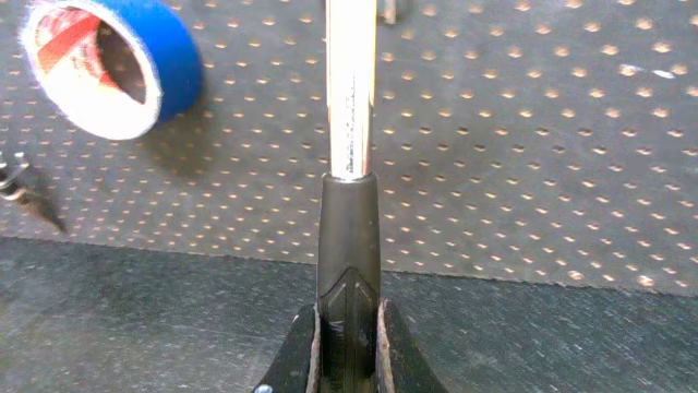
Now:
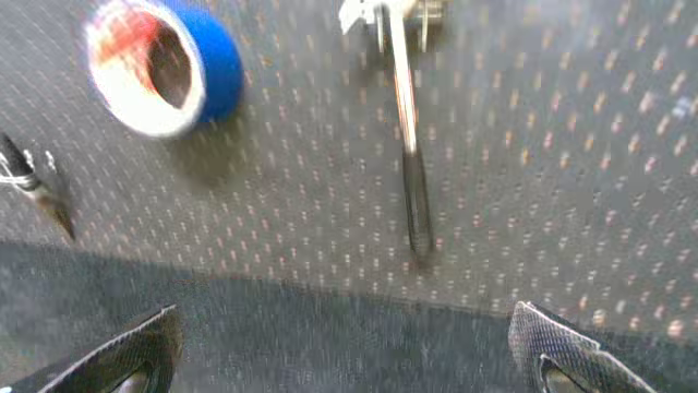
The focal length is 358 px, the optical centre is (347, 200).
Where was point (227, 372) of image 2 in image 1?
[229, 355]
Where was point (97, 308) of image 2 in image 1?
[100, 299]
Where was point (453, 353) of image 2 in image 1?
[439, 320]
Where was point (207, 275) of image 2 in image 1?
[201, 259]
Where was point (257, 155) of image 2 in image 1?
[232, 144]
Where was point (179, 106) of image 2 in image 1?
[143, 101]
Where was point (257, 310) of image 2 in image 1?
[253, 290]
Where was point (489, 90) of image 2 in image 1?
[462, 65]
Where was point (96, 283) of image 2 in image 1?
[95, 275]
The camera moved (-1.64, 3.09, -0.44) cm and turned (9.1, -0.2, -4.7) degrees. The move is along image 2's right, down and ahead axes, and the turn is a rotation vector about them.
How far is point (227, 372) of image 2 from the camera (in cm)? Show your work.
Match in image 1: (229, 355)
Lens distortion: small
Corrected for the turn = (229, 355) rotated by (-9.1, 0.2, 4.7) degrees = (205, 416)
Shift in y = 416 - 372 = 44 px
Pixels from centre = 416 - 200 = 216 px
Depth = (focal length * move down - pixels from centre * move ahead) / shift = (358 * 3.09 - 216 * (-0.44)) / 44 = (1106.22 - (-95.04)) / 44 = 1201.26 / 44 = 27.3 cm
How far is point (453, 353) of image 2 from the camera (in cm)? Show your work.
Match in image 1: (439, 320)
Lens distortion: small
Corrected for the turn = (439, 320) rotated by (-9.1, 0.2, 4.7) degrees = (434, 395)
Shift in y = 395 - 353 = 42 px
Pixels from centre = 395 - 200 = 195 px
Depth = (focal length * move down - pixels from centre * move ahead) / shift = (358 * 3.09 - 195 * (-0.44)) / 42 = (1106.22 - (-85.8)) / 42 = 1192.02 / 42 = 28.4 cm
